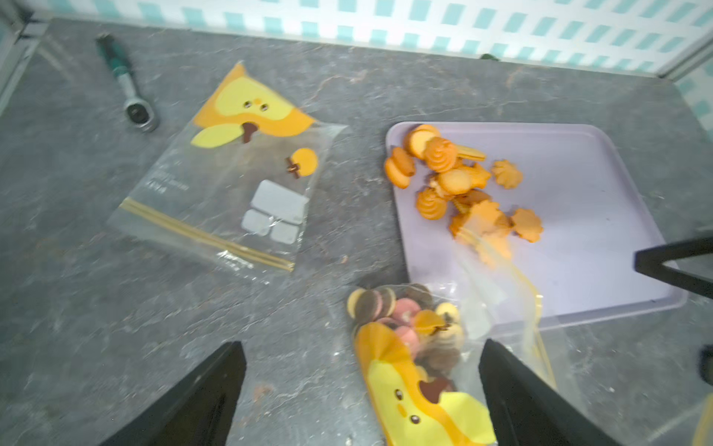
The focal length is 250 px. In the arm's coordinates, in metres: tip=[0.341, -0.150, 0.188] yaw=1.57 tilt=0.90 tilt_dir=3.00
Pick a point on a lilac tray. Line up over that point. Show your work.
Lilac tray: at (578, 188)
Spot straight below the gripper: (329, 343)
Error right in the picture ≈ 0.359 m
Error up in the picture ≈ 0.193 m
Picture right, in the arm's axes = (cos(yaw), sin(yaw)) = (cos(1.57), sin(1.57)) = (0.001, 1.000)
Picture up, in the arm's axes = (-sin(yaw), cos(yaw)) = (-1.000, 0.001)
Move = error right × picture right + error up × picture up = 0.359 × (0.001, 1.000) + 0.193 × (-1.000, 0.001) = (-0.193, 0.359) m
Goal = tip + move = (0.341, -0.150) + (-0.193, 0.359) = (0.148, 0.209) m
Length of the move = √((-0.193)² + 0.359²) = 0.408 m
Lined up already (within 0.02 m)? 0.408 ≥ 0.02, so no
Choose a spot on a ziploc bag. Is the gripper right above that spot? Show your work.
Ziploc bag: at (219, 202)
Spot straight below the gripper: (329, 343)
Error right in the picture ≈ -0.118 m
Error up in the picture ≈ 0.121 m
Picture right, in the arm's axes = (cos(yaw), sin(yaw)) = (cos(1.57), sin(1.57)) = (0.001, 1.000)
Picture up, in the arm's axes = (-sin(yaw), cos(yaw)) = (-1.000, 0.001)
Move = error right × picture right + error up × picture up = -0.118 × (0.001, 1.000) + 0.121 × (-1.000, 0.001) = (-0.121, -0.118) m
Goal = tip + move = (0.341, -0.150) + (-0.121, -0.118) = (0.220, -0.268) m
Length of the move = √((-0.121)² + (-0.118)²) = 0.169 m
Lined up (within 0.02 m)? 0.169 ≥ 0.02, so no
